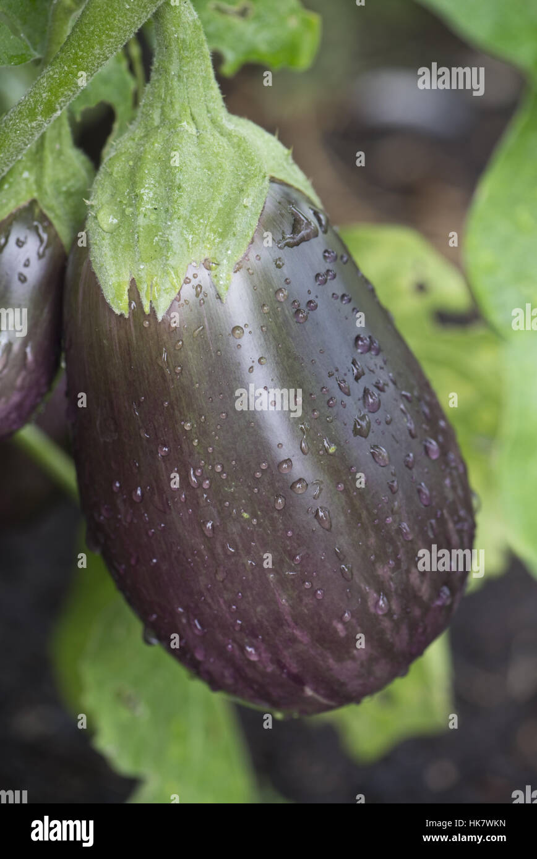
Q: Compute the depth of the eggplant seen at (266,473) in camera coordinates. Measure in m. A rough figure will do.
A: 0.35 m
